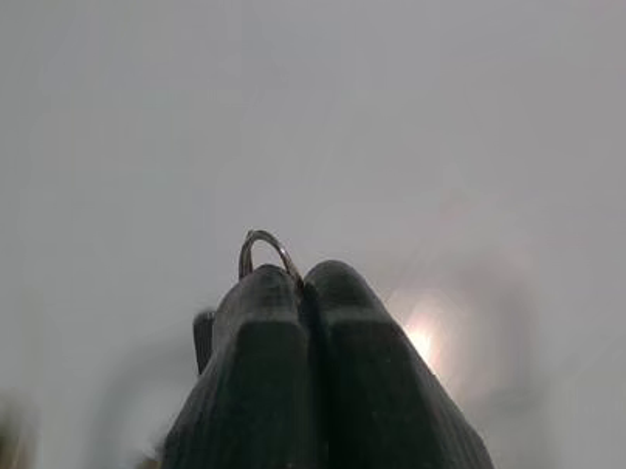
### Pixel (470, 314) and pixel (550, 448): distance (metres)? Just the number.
0.034

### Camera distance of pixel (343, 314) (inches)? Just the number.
3.1

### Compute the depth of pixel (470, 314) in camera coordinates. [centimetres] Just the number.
15.5

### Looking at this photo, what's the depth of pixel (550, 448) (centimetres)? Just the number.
13.2

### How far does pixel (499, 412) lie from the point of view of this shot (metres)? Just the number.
0.137

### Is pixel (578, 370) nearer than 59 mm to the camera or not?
No.

